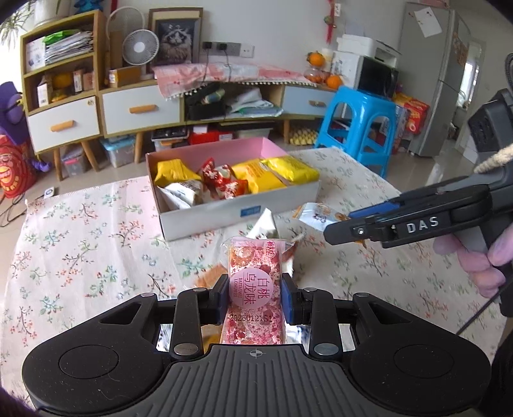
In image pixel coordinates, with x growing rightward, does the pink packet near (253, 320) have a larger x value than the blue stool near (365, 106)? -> no
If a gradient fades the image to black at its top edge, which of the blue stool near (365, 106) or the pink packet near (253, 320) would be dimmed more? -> the blue stool
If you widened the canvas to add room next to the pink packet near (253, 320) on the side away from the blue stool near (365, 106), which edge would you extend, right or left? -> left
